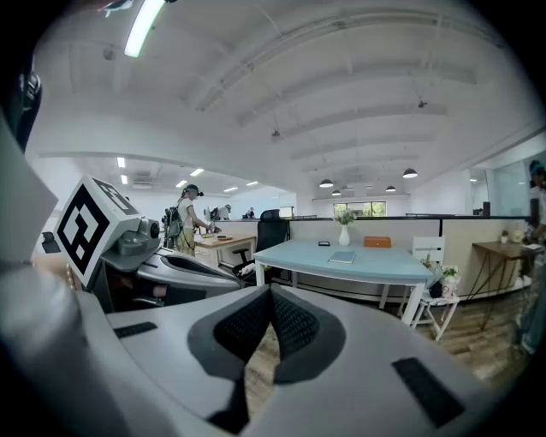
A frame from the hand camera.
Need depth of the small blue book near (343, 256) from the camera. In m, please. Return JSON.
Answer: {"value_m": 0.808}
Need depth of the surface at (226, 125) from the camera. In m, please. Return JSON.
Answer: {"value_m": 2.639}
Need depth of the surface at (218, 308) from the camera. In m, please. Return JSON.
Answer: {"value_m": 0.064}
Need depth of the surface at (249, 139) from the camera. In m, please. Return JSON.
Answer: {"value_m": 3.240}
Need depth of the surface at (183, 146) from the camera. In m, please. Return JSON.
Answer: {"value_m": 2.004}
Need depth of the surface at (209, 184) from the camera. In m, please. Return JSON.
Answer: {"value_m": 5.037}
